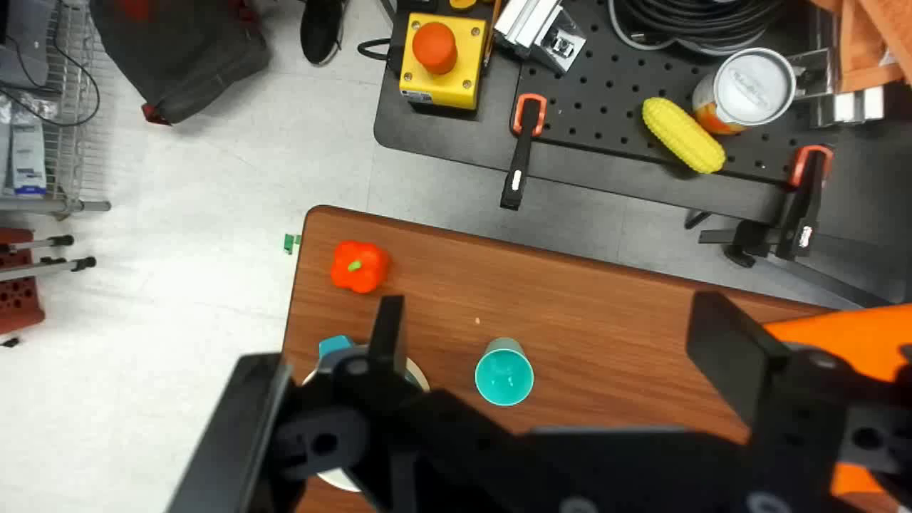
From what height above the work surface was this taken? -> 506mm.
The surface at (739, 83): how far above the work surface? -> 15mm.
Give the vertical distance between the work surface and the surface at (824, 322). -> 18mm.
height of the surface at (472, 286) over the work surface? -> 0mm.
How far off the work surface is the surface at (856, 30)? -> 19mm.
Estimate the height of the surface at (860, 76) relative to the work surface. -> 16mm.
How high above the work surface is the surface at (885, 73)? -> 21mm.
